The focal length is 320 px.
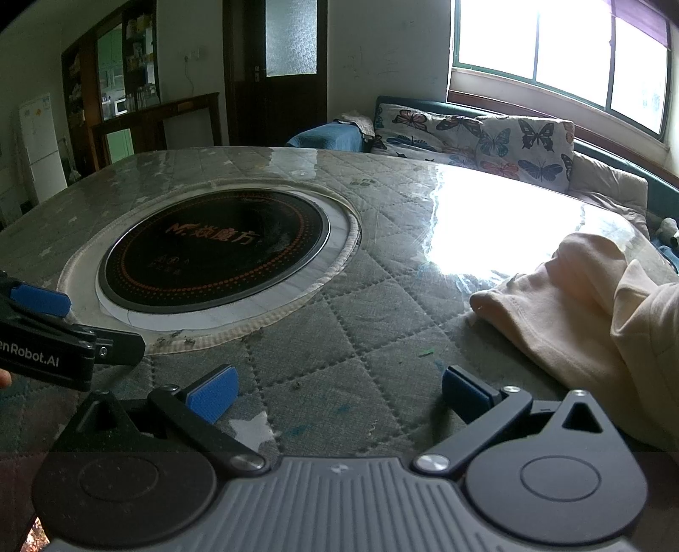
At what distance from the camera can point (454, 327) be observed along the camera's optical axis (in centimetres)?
19.9

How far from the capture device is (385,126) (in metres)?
1.564

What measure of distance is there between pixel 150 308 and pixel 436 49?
201.0cm

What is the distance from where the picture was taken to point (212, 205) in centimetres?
35.3

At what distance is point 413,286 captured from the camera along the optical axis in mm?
231

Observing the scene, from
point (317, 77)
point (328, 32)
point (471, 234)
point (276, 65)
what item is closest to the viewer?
point (471, 234)

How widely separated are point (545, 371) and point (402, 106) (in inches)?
70.44

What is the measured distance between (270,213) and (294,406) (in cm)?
23.3

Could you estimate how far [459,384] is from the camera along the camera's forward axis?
120 millimetres

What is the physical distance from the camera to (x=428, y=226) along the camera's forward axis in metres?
0.306

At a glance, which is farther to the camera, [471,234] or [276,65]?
[276,65]

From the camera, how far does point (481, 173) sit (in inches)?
18.74

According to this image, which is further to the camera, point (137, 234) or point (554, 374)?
point (137, 234)

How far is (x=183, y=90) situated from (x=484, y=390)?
2.935m

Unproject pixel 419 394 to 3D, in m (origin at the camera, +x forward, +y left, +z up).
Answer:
(0.161, -0.043, -0.052)

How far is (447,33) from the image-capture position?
1297 mm

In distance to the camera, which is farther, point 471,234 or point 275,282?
point 471,234

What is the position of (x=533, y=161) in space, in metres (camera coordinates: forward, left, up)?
(1.341, -1.024, 0.717)

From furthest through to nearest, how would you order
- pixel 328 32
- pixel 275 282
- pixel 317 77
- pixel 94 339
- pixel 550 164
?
1. pixel 317 77
2. pixel 328 32
3. pixel 550 164
4. pixel 275 282
5. pixel 94 339

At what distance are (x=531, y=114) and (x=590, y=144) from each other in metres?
0.440

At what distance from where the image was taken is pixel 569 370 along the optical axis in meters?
0.153

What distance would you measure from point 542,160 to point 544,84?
1140mm

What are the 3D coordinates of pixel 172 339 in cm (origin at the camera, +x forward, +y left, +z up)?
(18.8, 11.0, -2.8)
